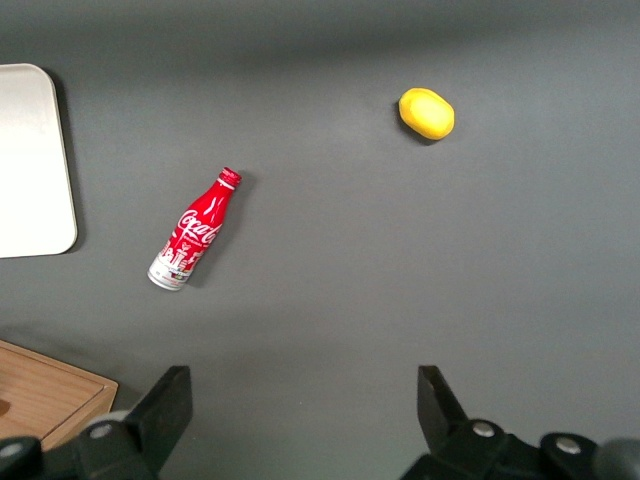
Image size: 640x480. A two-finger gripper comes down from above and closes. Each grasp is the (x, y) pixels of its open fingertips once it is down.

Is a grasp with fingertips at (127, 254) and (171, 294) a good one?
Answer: No

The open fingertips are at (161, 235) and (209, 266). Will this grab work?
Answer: Yes

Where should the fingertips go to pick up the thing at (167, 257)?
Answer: [[179, 214], [221, 242]]

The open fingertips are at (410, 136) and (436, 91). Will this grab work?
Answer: Yes

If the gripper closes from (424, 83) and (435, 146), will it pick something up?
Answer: Yes

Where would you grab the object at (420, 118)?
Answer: [[410, 137], [439, 91]]

